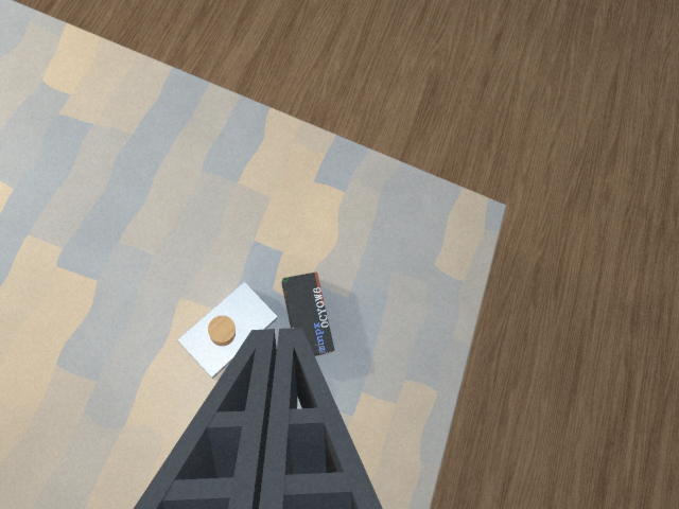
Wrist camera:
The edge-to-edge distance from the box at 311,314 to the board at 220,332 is 0.011 m.
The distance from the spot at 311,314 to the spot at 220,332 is 0.082 m.
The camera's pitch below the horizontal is 70 degrees.
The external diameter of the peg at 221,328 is 0.021 m.
